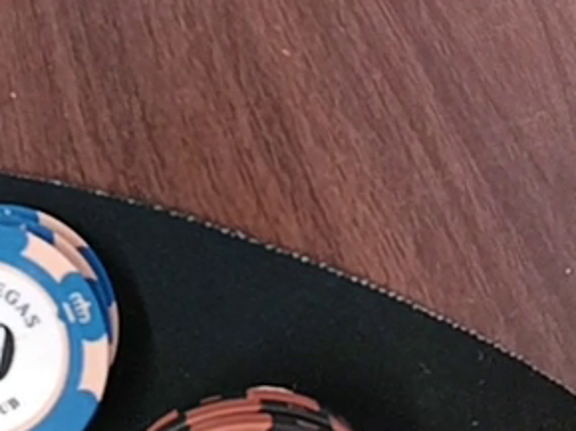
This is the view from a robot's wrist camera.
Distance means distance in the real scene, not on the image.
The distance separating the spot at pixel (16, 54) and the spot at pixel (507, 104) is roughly 10 centimeters.
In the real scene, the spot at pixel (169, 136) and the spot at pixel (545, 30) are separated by 9 centimeters, point to point.
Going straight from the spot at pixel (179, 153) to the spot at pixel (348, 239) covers 3 centimeters.
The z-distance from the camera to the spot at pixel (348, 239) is 12 centimeters.
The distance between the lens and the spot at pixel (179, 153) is 12 centimeters.
